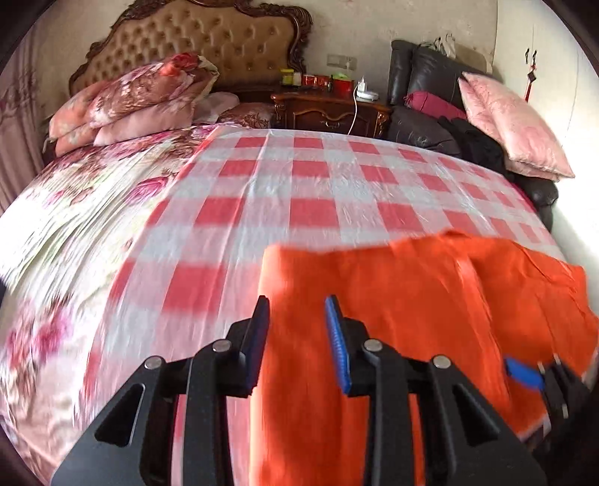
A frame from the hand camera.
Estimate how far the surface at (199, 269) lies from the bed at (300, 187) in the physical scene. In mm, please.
~175 mm

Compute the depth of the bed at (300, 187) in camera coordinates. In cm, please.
~31.1 cm

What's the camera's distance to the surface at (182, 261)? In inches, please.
~8.6 in

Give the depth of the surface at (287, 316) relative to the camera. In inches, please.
~6.4 in

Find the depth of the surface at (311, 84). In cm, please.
~103.2 cm

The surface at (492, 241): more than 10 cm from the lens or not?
yep

